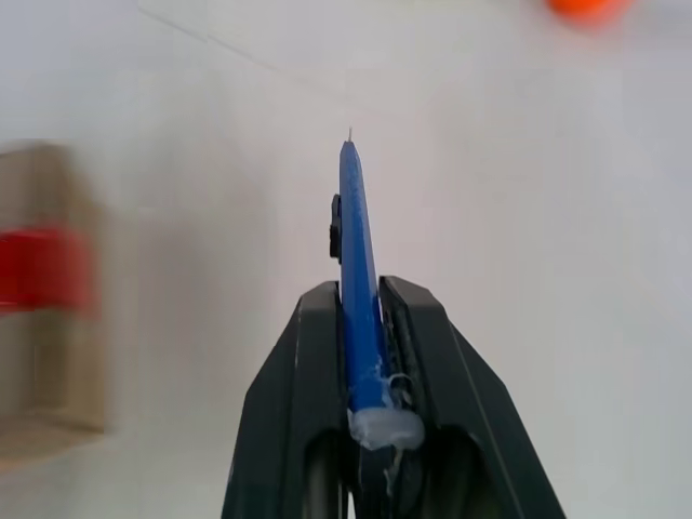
Work out whether pixel (x=484, y=400) or pixel (x=324, y=293) is the more distant one. Tell me briefly.
=> Pixel (x=324, y=293) is further.
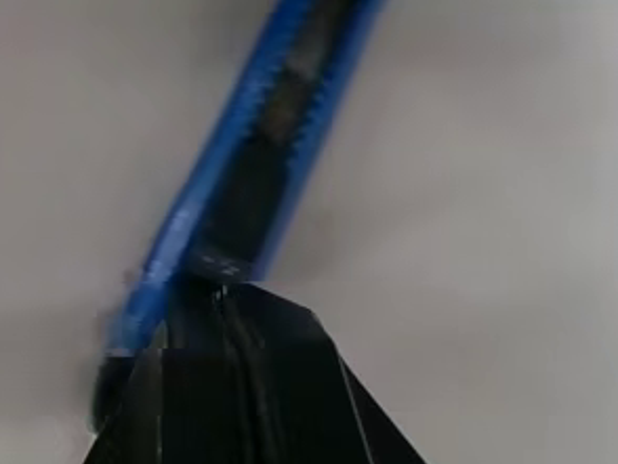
Work out whether pixel (x=328, y=395) or pixel (x=70, y=318) is the more distant one. Tell me briefly.
=> Pixel (x=70, y=318) is further.
